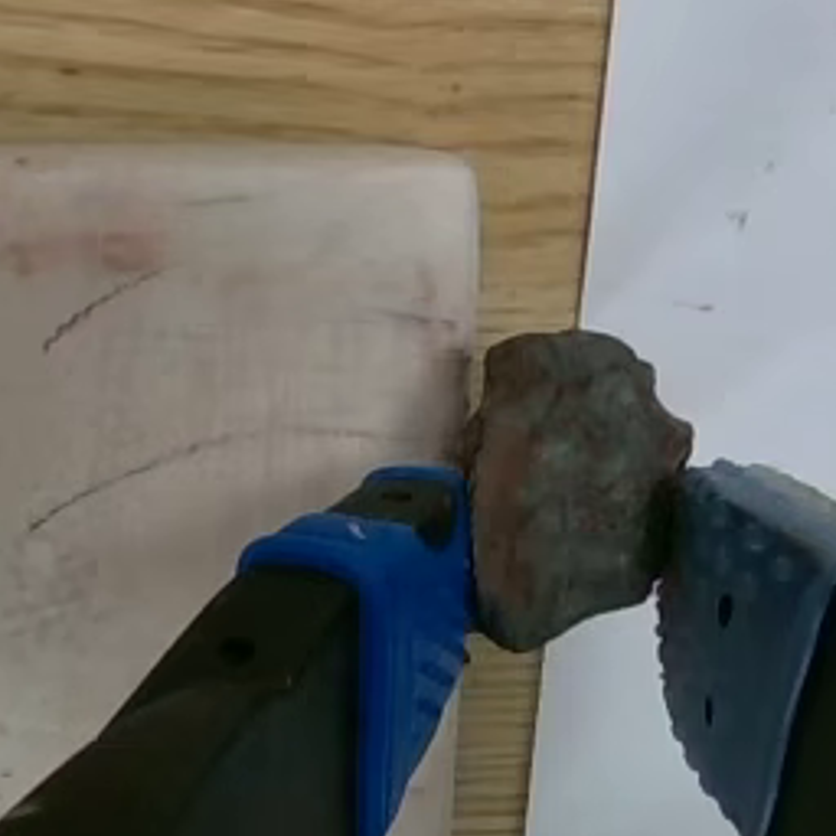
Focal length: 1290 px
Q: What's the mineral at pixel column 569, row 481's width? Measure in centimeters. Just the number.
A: 2.1
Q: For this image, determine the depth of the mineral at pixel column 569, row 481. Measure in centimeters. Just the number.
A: 12.6
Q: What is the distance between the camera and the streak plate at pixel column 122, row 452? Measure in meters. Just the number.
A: 0.114
